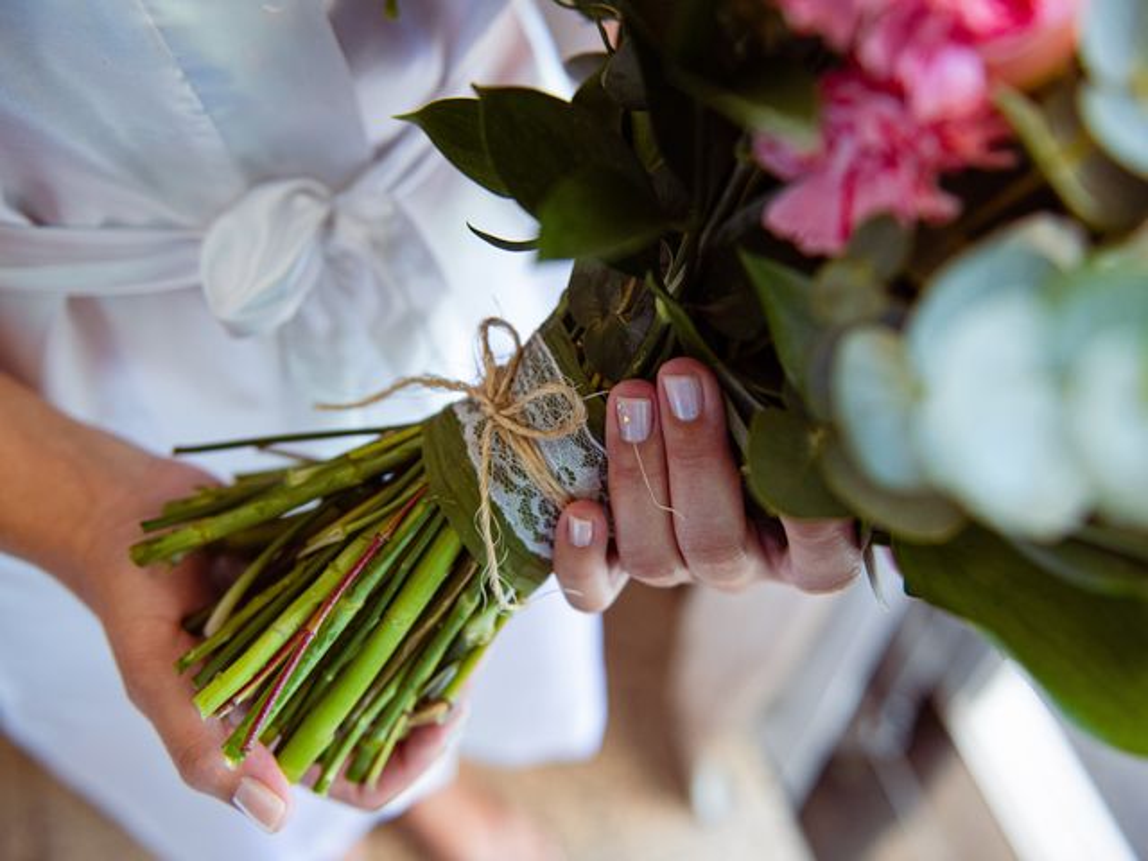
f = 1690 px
Please compute the straight-line distance between the white lace ribbon @ (556, 454) and the flower stem @ (370, 657).
A. 26.2 in
B. 3.3 in
C. 6.6 in
D. 13.1 in
Answer: B. 3.3 in
Give the depth of the white lace ribbon relative to the camera.
A. 41.1 in
B. 18.8 in
Answer: B. 18.8 in
In this picture, how far from the camera is the flower stem @ (370, 657)?
A. 19.5 in
B. 8.9 in
Answer: A. 19.5 in
What's the depth to the green stem @ (271, 504)?
A. 20.1 in
B. 39.3 in
Answer: A. 20.1 in
depth of the point at (1046, 655)
A. 8.3 in
B. 4.7 in
C. 25.6 in
D. 14.6 in
Answer: D. 14.6 in
Along the viewing direction, how far away is the twine bow?
A. 18.8 in
B. 36.5 in
Answer: A. 18.8 in
How far away does the point at (61, 60) sit from the point where this was shot?
A. 13.0 in
B. 8.8 in
C. 19.3 in
Answer: C. 19.3 in
Find the depth of the point at (352, 567).
A. 19.3 in
B. 30.9 in
Answer: A. 19.3 in
